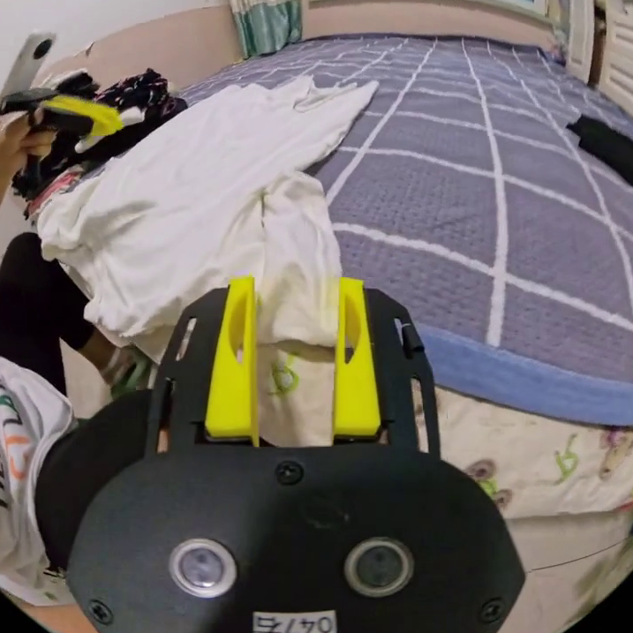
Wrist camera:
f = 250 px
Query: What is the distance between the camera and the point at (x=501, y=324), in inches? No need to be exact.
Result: 9 in
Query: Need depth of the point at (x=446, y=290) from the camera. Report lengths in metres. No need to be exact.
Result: 0.27 m
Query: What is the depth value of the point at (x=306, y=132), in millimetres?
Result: 507 mm
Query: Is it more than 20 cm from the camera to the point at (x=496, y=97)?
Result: yes
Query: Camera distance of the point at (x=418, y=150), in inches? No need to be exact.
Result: 16 in
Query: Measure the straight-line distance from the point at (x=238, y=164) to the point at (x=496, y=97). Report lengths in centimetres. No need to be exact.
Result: 95 cm
